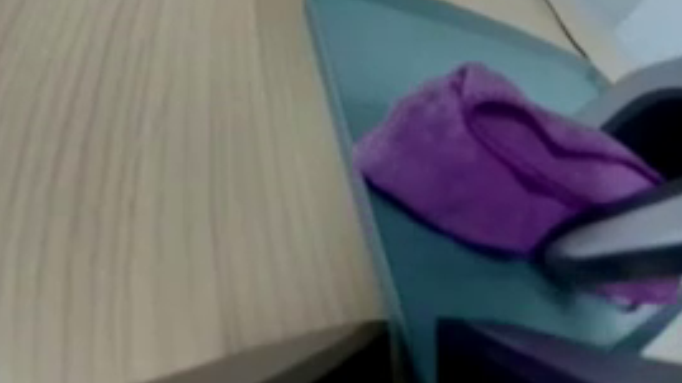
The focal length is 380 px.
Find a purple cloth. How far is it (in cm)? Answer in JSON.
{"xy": [465, 153], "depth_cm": 12.3}
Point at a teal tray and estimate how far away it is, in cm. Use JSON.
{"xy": [386, 41], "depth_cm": 21.6}
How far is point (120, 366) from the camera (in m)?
0.070
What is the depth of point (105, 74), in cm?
11.4
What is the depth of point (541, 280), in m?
0.148
